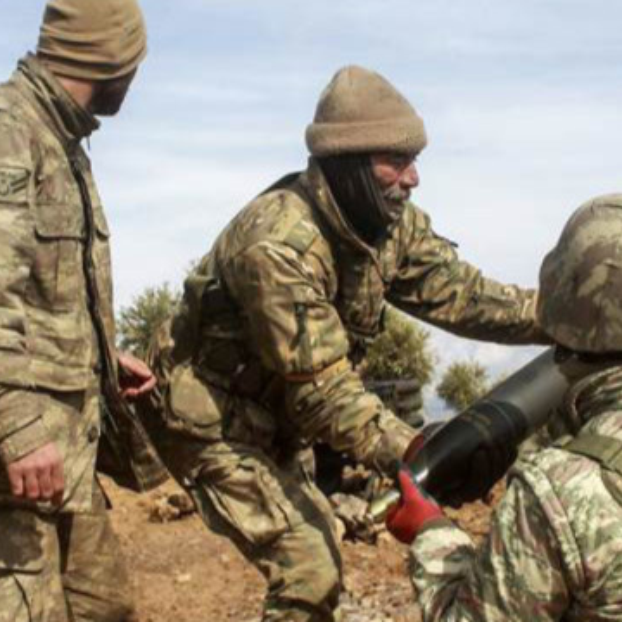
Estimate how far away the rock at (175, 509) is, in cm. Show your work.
Edges: (148, 517), (196, 508)
Actual size: about 33.9 cm
Size in the image = sqrt((196 - 148)^2 + (517 - 508)^2) = 49 px
Focal length: about 1440 px
Depth = focal length * actual size / size in the image = 1440 * 33.9 / 49 = 996.2 cm
